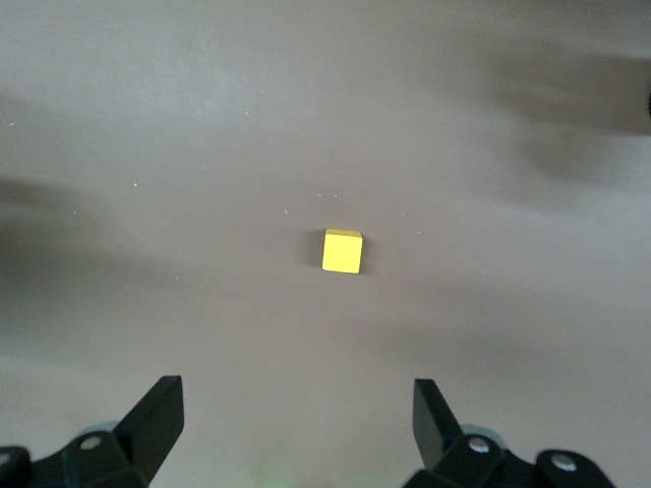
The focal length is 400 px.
Would the tool's pointing direction hit within 5 centimeters of the yellow block?
Answer:
yes
How far away along the pointing direction is the yellow block from the gripper fingertips?
Answer:
36.7 centimeters
